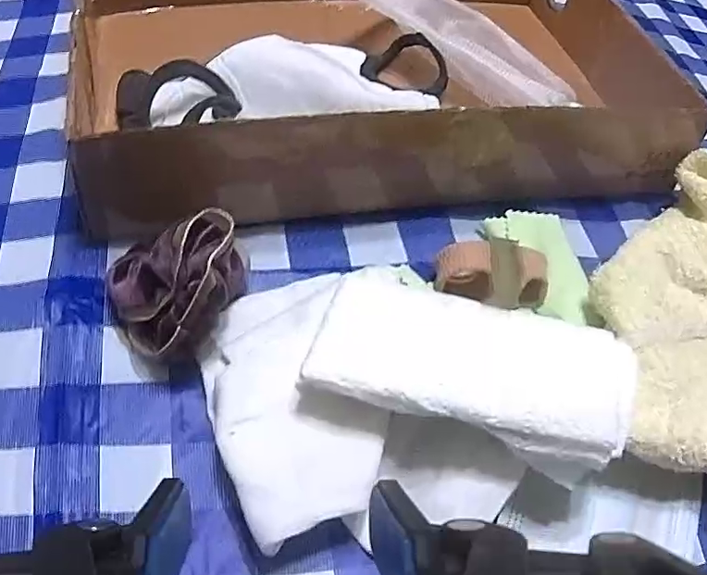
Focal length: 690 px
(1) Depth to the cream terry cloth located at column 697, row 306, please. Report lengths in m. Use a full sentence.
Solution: In camera coordinates, the cream terry cloth located at column 697, row 306 has a depth of 0.304 metres.
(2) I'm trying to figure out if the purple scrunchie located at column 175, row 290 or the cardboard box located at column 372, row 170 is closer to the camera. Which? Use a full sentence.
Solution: Depth-wise, of the purple scrunchie located at column 175, row 290 and the cardboard box located at column 372, row 170, the nearer is the purple scrunchie.
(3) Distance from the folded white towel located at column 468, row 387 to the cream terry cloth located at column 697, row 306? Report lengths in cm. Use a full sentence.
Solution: The 3D distance between the cream terry cloth located at column 697, row 306 and the folded white towel located at column 468, row 387 comes to 14.7 centimetres.
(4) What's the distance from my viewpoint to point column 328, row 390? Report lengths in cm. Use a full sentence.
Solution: Seen from the camera, point column 328, row 390 lies at a depth of 23.7 centimetres.
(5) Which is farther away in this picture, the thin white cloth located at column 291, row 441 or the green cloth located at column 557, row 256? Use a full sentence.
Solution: Ranking the thin white cloth located at column 291, row 441 and the green cloth located at column 557, row 256 by depth, the farther comes out as the green cloth.
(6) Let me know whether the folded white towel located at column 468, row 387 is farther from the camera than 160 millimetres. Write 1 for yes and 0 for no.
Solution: 1
